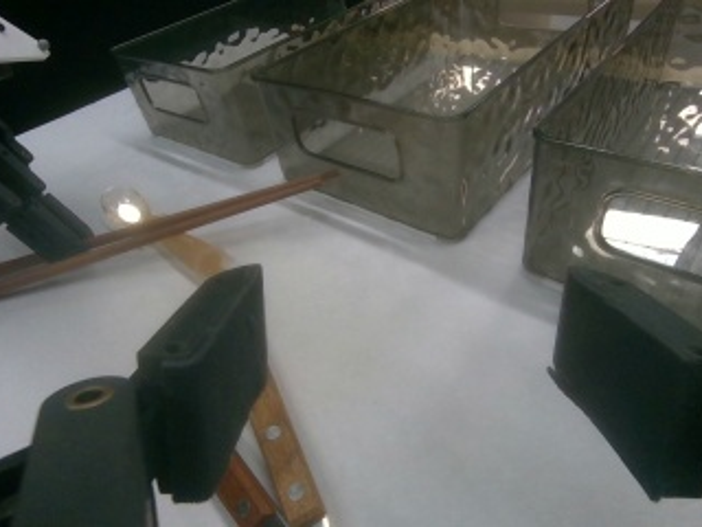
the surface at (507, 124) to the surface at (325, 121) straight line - 10.4 centimeters.
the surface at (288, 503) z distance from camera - 16.5 centimeters.
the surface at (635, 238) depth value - 24.7 centimeters.
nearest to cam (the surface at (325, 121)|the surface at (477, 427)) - The surface at (477, 427).
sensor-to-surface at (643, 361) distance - 7.1 centimeters.
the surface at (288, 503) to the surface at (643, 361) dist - 13.4 centimeters.
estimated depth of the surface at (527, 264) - 24.2 centimeters.
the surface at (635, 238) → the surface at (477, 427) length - 14.1 centimeters.
